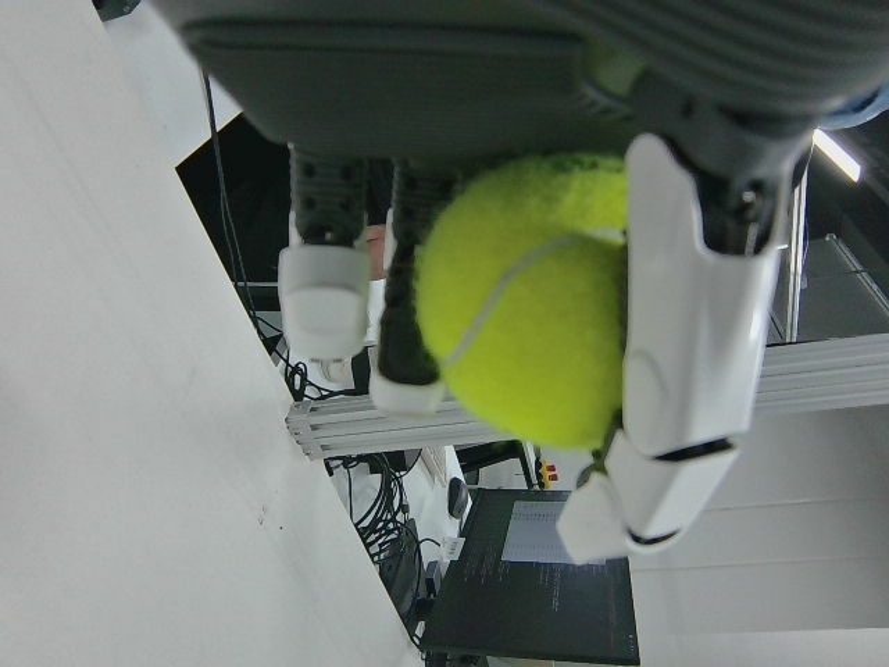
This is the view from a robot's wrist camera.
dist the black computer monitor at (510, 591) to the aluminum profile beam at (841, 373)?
Straight line: 710 millimetres.
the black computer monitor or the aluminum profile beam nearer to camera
The aluminum profile beam is nearer.
